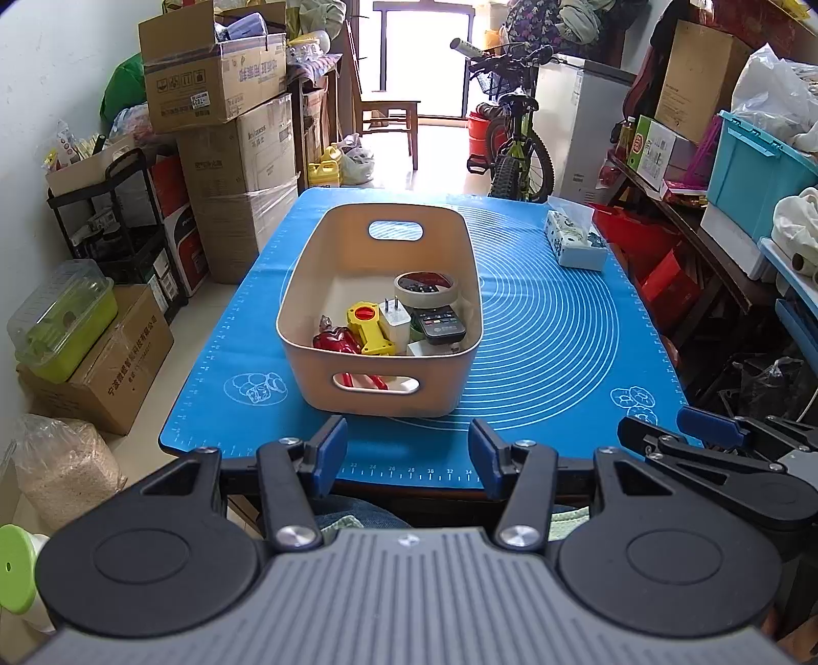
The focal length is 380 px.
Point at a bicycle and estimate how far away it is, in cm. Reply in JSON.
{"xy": [506, 162], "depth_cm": 93.7}
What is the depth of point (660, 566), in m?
0.043
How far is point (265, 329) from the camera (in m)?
0.501
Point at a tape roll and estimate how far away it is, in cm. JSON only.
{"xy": [418, 289], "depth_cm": 50.9}
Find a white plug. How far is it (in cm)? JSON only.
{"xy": [396, 322], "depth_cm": 44.6}
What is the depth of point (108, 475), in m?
0.661
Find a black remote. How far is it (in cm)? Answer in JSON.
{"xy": [441, 326], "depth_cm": 44.2}
